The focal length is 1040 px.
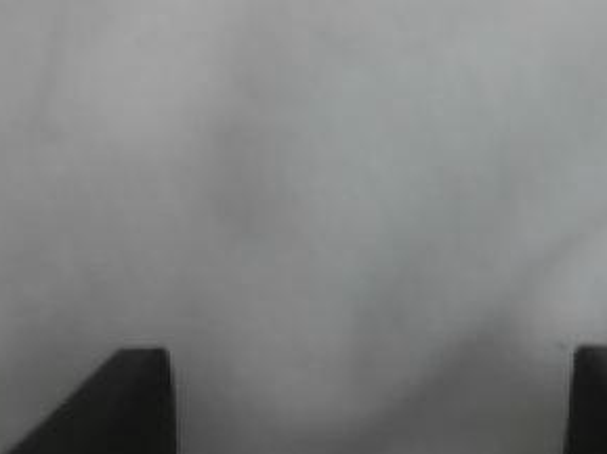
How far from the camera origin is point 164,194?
12.7 centimetres

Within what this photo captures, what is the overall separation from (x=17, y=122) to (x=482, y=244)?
5.7cm

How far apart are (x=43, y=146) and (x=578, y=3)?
0.214 feet

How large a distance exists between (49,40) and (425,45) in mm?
44

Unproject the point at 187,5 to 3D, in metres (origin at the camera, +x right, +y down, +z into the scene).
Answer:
(-0.014, -0.026, 0.122)

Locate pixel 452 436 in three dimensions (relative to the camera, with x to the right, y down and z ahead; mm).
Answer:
(19, 26, 131)

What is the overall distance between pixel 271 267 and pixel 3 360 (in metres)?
0.034

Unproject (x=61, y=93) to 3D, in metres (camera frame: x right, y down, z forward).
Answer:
(-0.028, -0.016, 0.124)

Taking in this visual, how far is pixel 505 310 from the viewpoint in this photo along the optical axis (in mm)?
127

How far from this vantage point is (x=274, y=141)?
12.6cm

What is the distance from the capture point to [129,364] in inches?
4.41

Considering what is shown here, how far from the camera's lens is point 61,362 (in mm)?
131

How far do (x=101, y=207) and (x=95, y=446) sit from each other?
3.9cm

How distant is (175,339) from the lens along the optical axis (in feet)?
0.428

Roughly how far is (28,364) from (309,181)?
0.040 m

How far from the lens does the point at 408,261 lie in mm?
127

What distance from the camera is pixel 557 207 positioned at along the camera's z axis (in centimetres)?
12.3

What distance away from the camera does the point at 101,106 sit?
0.124 meters
